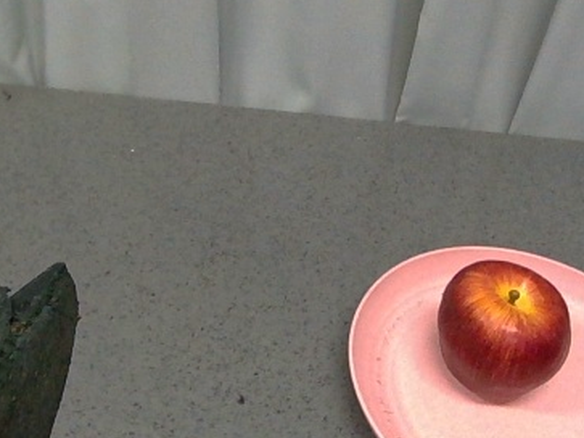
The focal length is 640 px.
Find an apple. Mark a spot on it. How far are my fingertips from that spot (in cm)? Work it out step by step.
Where the fingertips would meet: at (342, 284), depth ≈ 10.2 cm
Apple: at (505, 322), depth ≈ 37.5 cm
Ahead = object depth - fingertip depth = 37.5 - 10.2 = 27.3 cm
Right of the fingertips ≈ 12.4 cm
Down from the fingertips ≈ 7.3 cm
Distance = √(ahead² + right² + down²) = √(27.3² + 12.4² + 7.3²) = 30.9 cm
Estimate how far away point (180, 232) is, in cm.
54.6
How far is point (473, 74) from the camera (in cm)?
68.5
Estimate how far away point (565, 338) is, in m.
0.382
